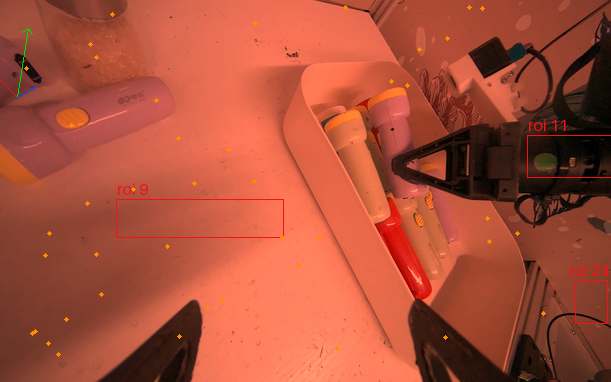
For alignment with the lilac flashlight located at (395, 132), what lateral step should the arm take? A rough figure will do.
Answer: Best guess: 109 mm to the right.
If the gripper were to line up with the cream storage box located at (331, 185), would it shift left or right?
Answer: Right!
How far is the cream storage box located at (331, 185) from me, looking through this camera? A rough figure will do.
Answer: About 232 mm.
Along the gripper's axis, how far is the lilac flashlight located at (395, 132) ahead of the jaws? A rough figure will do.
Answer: Close to 194 mm.
